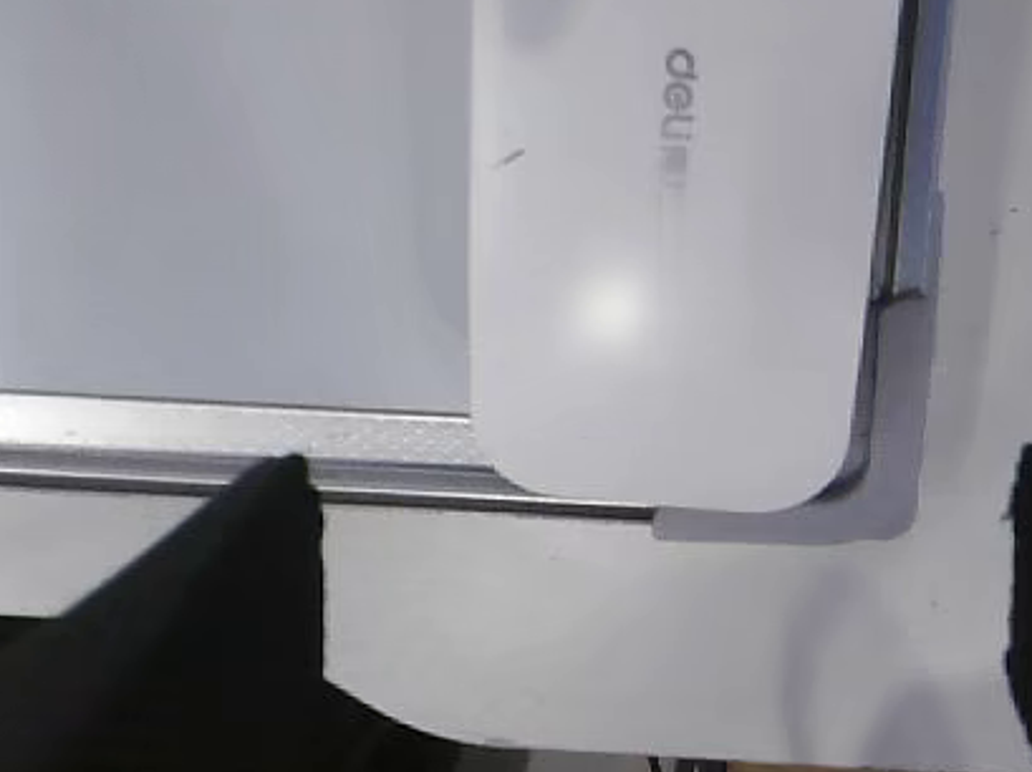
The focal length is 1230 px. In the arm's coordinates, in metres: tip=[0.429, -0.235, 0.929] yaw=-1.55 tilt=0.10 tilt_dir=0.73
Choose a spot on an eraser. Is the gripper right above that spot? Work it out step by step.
Eraser: pixel (692, 92)
Spot straight below the gripper: (683, 277)
Gap right in the picture ≈ 0.001 m
Gap up in the picture ≈ 0.028 m
Picture right, in the arm's axes = (cos(yaw), sin(yaw)) = (cos(-1.55), sin(-1.55)) = (0.021, -1.000)
Picture up, in the arm's axes = (-sin(yaw), cos(yaw)) = (1.000, 0.021)
Move = gap right · picture right + gap up · picture up = 0.001 · (0.021, -1.000) + 0.028 · (1.000, 0.021) = (0.028, 0.000) m
Target = tip + move = (0.429, -0.235) + (0.028, 0.000) = (0.457, -0.235) m
Distance to move = √(0.028² + 0.000²) = 0.028 m
Lined up (within 0.02 m)? 0.028 ≥ 0.02, so no
